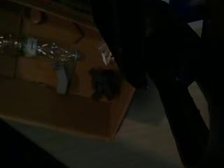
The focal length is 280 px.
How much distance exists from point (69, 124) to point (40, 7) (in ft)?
0.95

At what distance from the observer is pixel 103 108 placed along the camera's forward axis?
0.78 metres

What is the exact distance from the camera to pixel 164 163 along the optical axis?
942mm

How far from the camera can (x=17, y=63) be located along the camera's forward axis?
756 millimetres

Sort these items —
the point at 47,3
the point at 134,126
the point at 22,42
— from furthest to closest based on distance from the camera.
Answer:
the point at 134,126 > the point at 22,42 > the point at 47,3

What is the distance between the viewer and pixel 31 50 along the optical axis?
721 mm

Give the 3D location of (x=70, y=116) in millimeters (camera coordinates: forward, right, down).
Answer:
(725, -108, 85)

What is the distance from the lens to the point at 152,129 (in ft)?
2.87

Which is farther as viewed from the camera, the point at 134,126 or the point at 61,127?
the point at 134,126

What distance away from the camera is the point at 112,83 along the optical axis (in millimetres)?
735

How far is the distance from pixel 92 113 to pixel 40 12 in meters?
0.28

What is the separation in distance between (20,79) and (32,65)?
0.185 ft

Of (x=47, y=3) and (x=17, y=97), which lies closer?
(x=47, y=3)

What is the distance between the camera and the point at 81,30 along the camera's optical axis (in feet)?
2.37

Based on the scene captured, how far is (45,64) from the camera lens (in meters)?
0.76

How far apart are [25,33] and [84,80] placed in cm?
18.4

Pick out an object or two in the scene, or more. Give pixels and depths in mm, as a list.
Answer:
- plastic bottle (37, 51): 726 mm
- box (27, 66): 758 mm

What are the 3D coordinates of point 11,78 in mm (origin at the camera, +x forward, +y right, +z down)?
(769, -263, -12)
